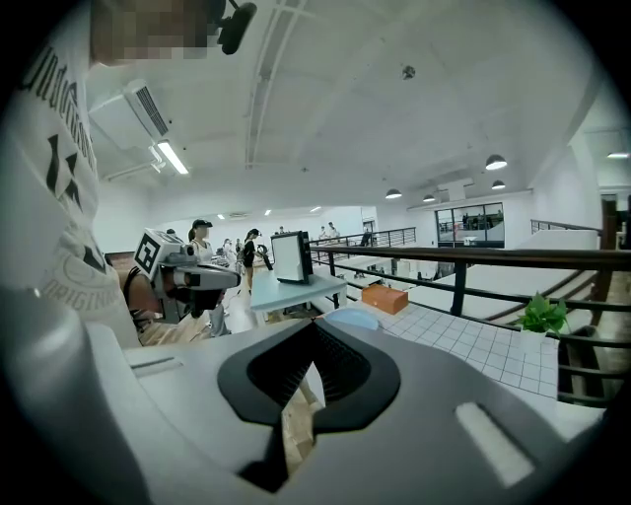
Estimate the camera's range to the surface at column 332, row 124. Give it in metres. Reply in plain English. In this image, the depth of the surface at column 332, row 124 is roughly 2.716 m.
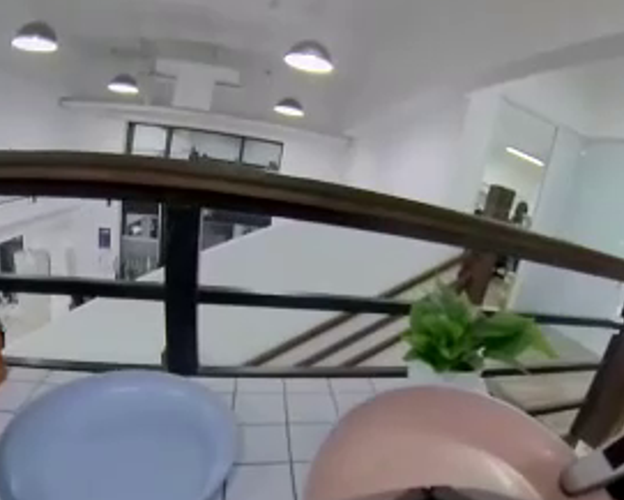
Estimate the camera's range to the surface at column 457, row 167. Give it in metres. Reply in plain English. In this image, the depth of the surface at column 457, row 167 is roughly 3.187 m.
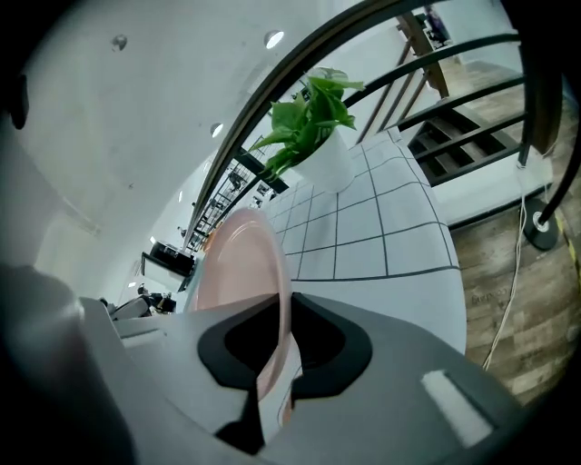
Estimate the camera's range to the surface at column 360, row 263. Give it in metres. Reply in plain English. In this image, the depth of the surface at column 360, row 263 is roughly 0.157 m.
